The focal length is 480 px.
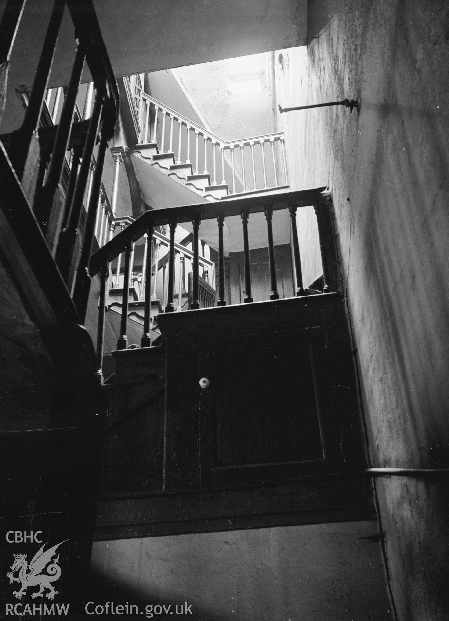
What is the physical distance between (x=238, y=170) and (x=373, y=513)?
7.47m

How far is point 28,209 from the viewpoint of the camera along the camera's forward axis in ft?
5.46

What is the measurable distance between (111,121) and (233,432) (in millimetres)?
1834

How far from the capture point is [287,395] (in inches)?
89.8

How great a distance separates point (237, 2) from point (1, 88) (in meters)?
2.15

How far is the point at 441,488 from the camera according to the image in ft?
3.92

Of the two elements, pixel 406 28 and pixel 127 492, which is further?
pixel 127 492

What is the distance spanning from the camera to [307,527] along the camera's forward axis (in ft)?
6.47

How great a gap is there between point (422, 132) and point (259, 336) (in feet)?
4.70

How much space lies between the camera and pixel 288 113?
6000mm

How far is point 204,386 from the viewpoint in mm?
2371

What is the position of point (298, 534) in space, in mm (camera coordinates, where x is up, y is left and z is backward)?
(-917, -301, -1961)

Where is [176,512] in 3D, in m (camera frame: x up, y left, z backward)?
(-0.89, 0.21, -2.11)

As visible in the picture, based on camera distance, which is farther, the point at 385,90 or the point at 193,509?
the point at 193,509

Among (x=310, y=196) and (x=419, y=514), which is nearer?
(x=419, y=514)

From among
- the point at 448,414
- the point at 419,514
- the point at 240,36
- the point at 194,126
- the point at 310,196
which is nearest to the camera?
the point at 448,414

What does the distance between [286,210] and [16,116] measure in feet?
11.6

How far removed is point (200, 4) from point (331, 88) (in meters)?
1.40

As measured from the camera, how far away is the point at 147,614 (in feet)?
6.30

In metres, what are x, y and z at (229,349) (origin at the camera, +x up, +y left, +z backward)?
(-0.20, -0.03, -2.45)

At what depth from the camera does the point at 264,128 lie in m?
9.27

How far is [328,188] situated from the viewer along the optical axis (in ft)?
9.29

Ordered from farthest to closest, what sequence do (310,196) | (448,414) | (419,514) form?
(310,196) > (419,514) > (448,414)
